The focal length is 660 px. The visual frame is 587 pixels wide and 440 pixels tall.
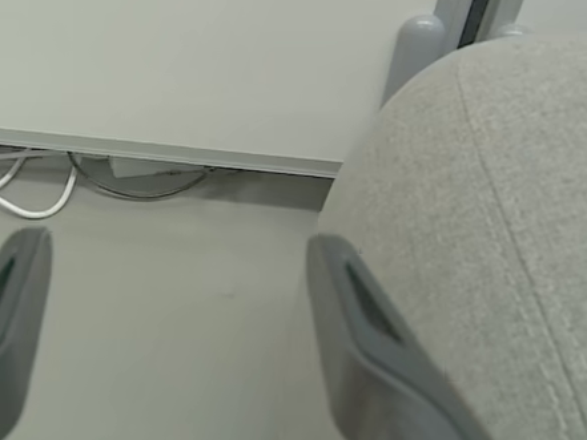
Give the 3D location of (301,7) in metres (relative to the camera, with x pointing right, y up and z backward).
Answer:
(0.005, 0.190, -0.590)

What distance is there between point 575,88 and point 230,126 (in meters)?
0.444

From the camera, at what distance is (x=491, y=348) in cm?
17.8

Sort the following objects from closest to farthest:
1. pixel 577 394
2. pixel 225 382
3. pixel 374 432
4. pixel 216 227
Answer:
pixel 374 432 → pixel 577 394 → pixel 225 382 → pixel 216 227

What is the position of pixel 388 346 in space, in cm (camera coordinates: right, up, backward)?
(1.2, -1.6, -8.6)

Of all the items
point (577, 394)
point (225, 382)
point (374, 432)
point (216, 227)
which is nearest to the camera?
point (374, 432)

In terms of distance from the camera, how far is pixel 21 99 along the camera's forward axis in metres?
0.636

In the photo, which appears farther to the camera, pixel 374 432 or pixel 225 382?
pixel 225 382

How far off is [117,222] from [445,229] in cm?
52.3

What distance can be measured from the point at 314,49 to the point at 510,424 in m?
0.503

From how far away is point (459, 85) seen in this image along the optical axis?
28.8 cm

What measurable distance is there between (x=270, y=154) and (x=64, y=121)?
21.9 centimetres

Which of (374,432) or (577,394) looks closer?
(374,432)

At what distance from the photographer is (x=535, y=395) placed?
161mm

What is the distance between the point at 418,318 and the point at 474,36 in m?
0.476

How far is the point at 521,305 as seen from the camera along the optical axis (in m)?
0.182

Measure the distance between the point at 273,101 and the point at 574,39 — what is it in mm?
373

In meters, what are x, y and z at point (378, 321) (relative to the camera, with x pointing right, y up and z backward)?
(0.011, -0.014, -0.092)

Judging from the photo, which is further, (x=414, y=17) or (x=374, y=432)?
(x=414, y=17)

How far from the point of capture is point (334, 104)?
0.655m

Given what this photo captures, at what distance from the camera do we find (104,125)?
2.158ft

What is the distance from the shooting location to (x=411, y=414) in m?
0.078

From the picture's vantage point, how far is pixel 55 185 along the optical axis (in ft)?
2.347
